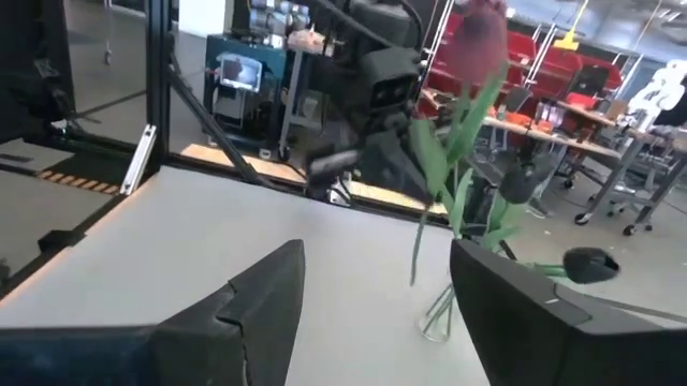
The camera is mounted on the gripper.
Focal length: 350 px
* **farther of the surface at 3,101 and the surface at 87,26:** the surface at 87,26
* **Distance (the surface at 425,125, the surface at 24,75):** 0.775 meters
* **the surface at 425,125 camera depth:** 0.323 meters
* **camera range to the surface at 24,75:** 0.651 meters
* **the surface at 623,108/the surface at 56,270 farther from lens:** the surface at 623,108
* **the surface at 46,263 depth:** 0.483 meters
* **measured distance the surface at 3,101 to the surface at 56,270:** 0.471 meters
